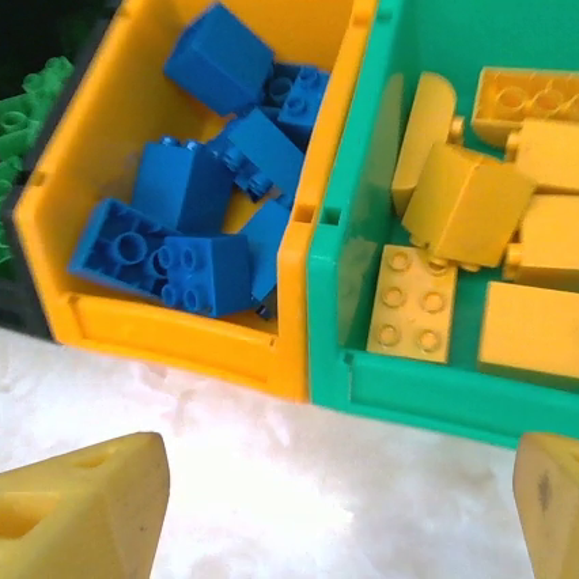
What's the distance from my viewpoint to the yellow-orange bin at pixel column 309, row 8?
A: 9.7 inches
B: 16.0 inches
A
Depth to the yellow-orange lego at pixel column 412, row 313, please.
A: 4.6 inches
B: 16.1 inches
C: 8.6 inches
C
Compute the up-down displacement of the green bin at pixel column 454, row 15 from the gripper's pointing axis in the tool frame.
A: 2.6 inches up
B: 2.6 inches down
A
How far are the gripper fingertips from the yellow brick at pixel column 572, row 246?
A: 5.9 inches
B: 15.0 inches
C: 9.4 inches
A
How far ahead along the tool axis is the green bin at pixel column 454, row 15 from the TCP?
A: 7.3 inches
B: 24.9 inches
C: 13.4 inches
D: 3.9 inches
A
Check: the green bin at pixel column 454, row 15 lies to the left of the end effector?
A: Yes
B: No
B
Left or right of the claw is the yellow-orange bin at pixel column 309, row 8?
A: left
B: right
A
